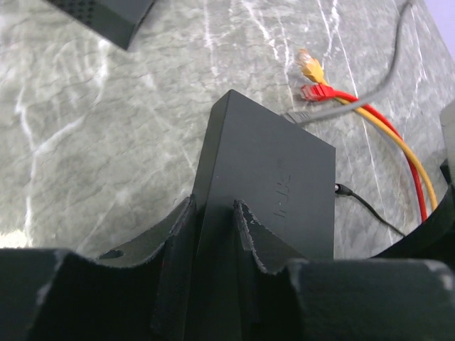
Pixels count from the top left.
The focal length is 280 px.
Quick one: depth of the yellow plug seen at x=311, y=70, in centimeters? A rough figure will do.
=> 25
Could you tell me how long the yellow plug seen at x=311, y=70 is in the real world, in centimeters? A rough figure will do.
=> 4
